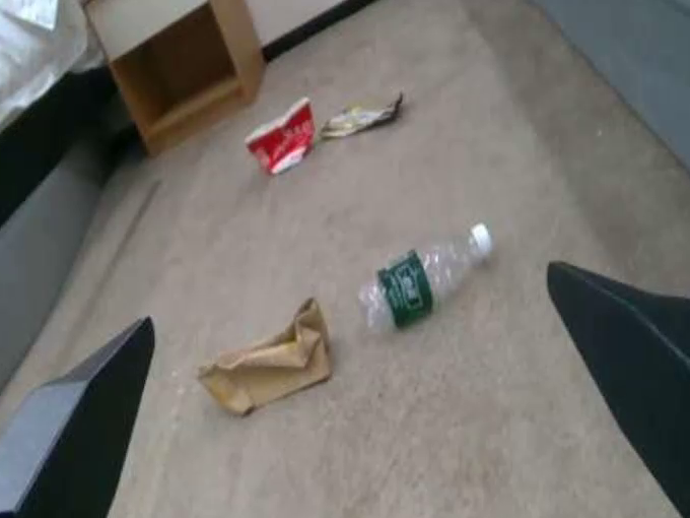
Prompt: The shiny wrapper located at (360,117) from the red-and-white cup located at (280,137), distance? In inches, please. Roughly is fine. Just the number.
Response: 7

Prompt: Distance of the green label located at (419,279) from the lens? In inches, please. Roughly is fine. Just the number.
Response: 24

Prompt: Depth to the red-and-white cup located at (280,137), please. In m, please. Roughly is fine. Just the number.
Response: 1.09

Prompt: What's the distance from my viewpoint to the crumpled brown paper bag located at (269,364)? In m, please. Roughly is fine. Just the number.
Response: 0.63

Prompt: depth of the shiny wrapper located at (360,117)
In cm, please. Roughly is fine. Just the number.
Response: 109

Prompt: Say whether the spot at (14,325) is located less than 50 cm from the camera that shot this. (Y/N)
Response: N.

